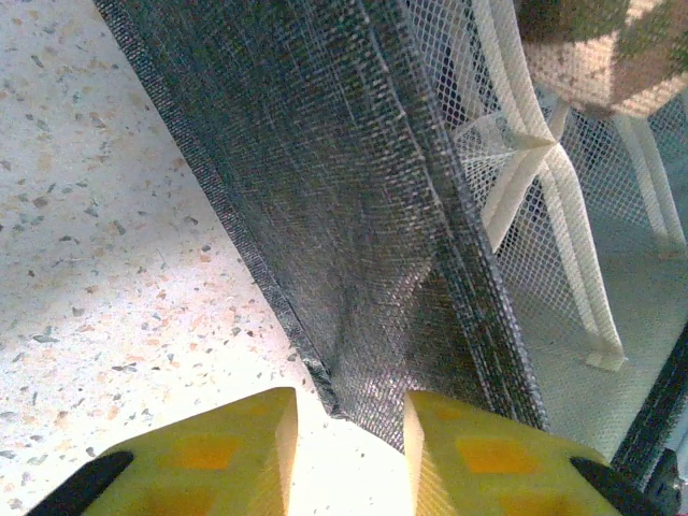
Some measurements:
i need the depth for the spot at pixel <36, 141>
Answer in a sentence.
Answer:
I'd estimate 11.6 centimeters.
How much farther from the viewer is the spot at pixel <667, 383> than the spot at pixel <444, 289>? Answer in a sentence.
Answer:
My estimate is 5.5 centimeters.
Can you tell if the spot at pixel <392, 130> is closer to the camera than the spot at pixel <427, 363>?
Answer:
Yep
